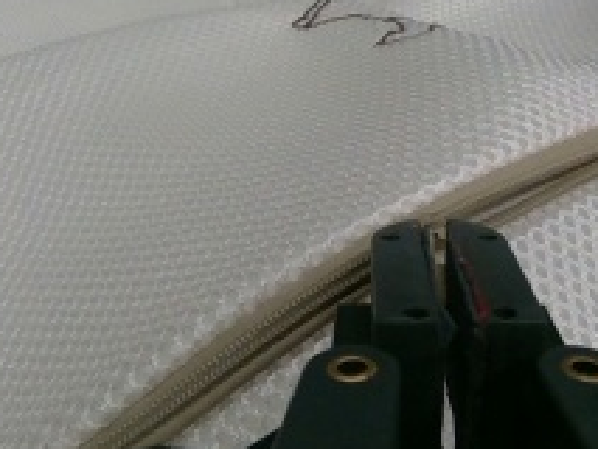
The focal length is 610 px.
What's the depth of the spot at pixel [43, 223] in this frame (metres)? Round it. Answer in a sentence. Answer: Seen from the camera, the spot at pixel [43, 223] lies at a depth of 0.20 meters.
Tell me: the spot at pixel [113, 96] or the spot at pixel [234, 321], which is nearer the camera? Answer in a sentence. Answer: Comparing how far the spot at pixel [113, 96] and the spot at pixel [234, 321] are from the camera, the nearer is the spot at pixel [234, 321].
is the spot at pixel [554, 363] more distant from the lens than the spot at pixel [245, 413] Answer: nope
